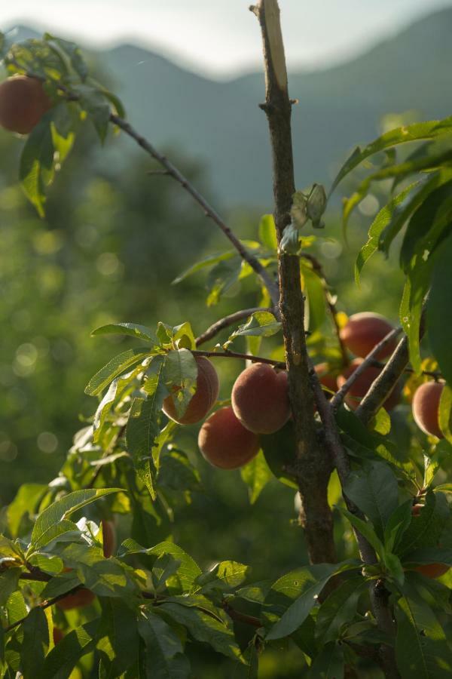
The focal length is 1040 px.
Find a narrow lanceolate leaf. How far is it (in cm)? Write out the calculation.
Position in the image: (147, 424)
Endpoints: (151, 496), (157, 356)
Apparent size = √((157 - 151)² + (496 - 356)²) = 140 px
Actual size ≈ 11.6 cm
Distance = focal length × actual size / apparent size = 1040 × 11.6 / 140 = 86.2 cm
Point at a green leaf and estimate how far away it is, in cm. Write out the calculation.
Position in the image: (38, 164)
Endpoints: (39, 216), (44, 115)
Apparent size = √((44 - 39)² + (216 - 115)²) = 101 px
Actual size ≈ 11.2 cm
Distance = focal length × actual size / apparent size = 1040 × 11.2 / 101 = 115.3 cm
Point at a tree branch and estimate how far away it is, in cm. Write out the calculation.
Position in the image: (200, 202)
Endpoints: (113, 113), (277, 302)
Apparent size = √((277 - 113)² + (302 - 113)²) = 250 px
Actual size ≈ 26.9 cm
Distance = focal length × actual size / apparent size = 1040 × 26.9 / 250 = 111.9 cm
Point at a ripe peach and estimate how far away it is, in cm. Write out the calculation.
Position in the image: (199, 396)
Endpoints: (178, 422), (214, 368)
Apparent size = √((214 - 178)² + (422 - 368)²) = 65 px
Actual size ≈ 6.0 cm
Distance = focal length × actual size / apparent size = 1040 × 6.0 / 65 = 96.0 cm
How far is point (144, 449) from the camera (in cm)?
85.5
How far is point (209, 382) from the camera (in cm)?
96.3
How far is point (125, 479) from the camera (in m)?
1.070
